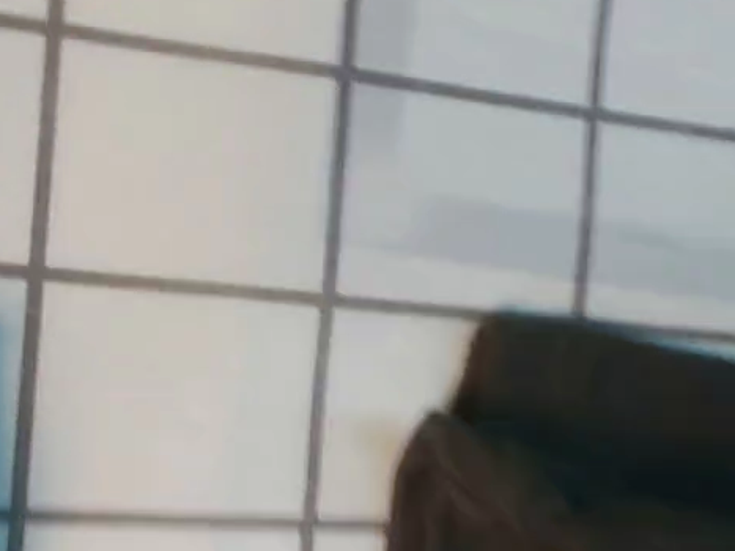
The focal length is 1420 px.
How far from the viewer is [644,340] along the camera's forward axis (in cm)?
25.1

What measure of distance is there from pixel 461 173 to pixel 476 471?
0.051 m

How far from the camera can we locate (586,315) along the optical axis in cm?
25.0

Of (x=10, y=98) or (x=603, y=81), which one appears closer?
(x=10, y=98)

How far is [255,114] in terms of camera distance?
0.774 ft

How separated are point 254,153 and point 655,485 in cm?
9.1

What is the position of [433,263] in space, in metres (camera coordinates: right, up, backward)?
(0.011, 0.002, -0.243)

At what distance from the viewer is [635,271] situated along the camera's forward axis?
25.3 cm

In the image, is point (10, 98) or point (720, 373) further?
point (720, 373)

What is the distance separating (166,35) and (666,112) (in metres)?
0.088

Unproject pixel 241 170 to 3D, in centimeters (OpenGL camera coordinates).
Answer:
(-2.0, 1.7, -23.5)

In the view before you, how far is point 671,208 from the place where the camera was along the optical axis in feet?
0.837

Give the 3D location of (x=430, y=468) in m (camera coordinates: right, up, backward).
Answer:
(0.010, -0.033, -0.239)

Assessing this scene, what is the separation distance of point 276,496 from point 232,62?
7.0 cm

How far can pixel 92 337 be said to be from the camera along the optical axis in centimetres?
22.7

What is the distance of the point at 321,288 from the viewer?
0.237 metres

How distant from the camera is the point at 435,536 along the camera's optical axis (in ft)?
0.778

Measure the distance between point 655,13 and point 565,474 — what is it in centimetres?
8.4

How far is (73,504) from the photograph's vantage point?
22.5 centimetres
